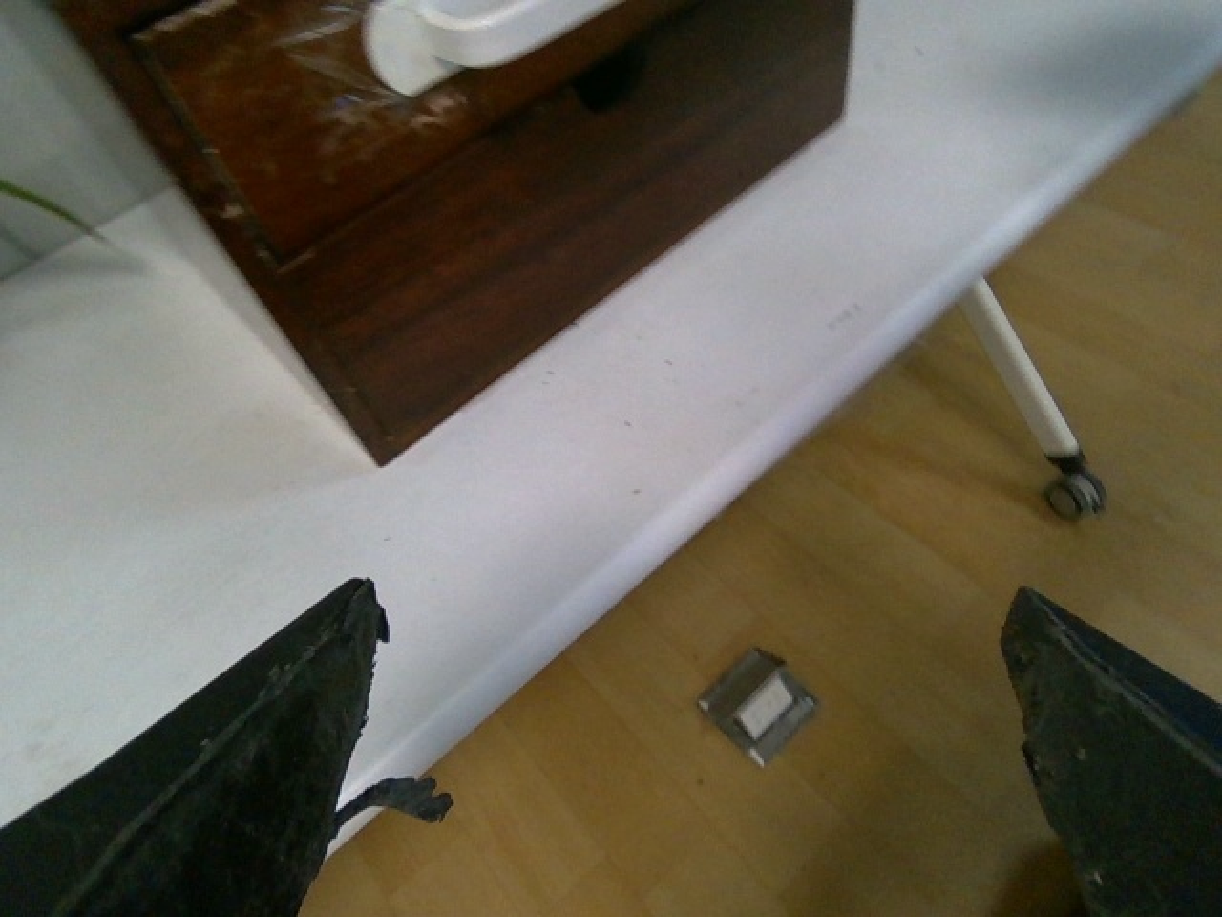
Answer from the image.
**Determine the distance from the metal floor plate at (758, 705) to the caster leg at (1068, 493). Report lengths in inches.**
22.7 in

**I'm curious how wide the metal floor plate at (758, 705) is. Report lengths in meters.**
0.123 m

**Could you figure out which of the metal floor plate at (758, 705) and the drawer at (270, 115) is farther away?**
the metal floor plate

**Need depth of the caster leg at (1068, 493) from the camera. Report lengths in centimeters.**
114.5 cm

